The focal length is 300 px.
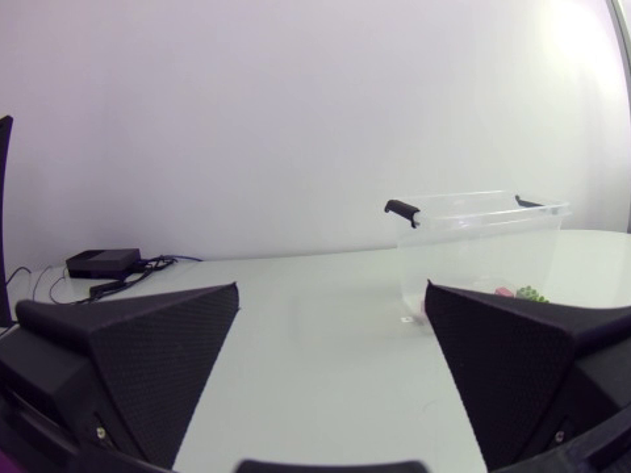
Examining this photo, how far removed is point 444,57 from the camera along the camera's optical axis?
669 millimetres

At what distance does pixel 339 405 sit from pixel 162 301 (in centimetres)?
28.7

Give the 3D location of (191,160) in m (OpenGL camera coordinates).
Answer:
(-0.345, 0.202, -0.752)

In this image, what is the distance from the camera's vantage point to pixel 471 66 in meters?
0.673

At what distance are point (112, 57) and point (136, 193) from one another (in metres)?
0.462

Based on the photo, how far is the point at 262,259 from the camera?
0.801m

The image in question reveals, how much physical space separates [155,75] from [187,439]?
0.870 m

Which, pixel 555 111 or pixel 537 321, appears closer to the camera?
pixel 537 321

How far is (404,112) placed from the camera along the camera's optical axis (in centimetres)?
71.7

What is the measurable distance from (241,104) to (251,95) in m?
0.037

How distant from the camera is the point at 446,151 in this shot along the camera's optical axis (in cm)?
74.6

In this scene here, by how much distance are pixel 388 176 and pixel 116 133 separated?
0.823 metres

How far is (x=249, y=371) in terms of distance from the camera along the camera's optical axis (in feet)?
1.172

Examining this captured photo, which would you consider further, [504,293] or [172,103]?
[172,103]

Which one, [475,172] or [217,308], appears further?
[475,172]

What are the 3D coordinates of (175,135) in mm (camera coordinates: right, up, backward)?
(-394, 272, -732)

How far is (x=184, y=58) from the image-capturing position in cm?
67.2

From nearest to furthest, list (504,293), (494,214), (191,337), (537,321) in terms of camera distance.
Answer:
(537,321) → (191,337) → (494,214) → (504,293)

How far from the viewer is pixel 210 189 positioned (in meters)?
0.775

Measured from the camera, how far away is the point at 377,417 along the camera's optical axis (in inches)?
10.43

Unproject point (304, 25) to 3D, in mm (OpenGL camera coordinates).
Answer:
(-37, 560, -651)

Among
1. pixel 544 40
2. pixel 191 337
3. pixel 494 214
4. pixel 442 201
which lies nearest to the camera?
pixel 191 337

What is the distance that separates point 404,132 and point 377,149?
0.087 meters
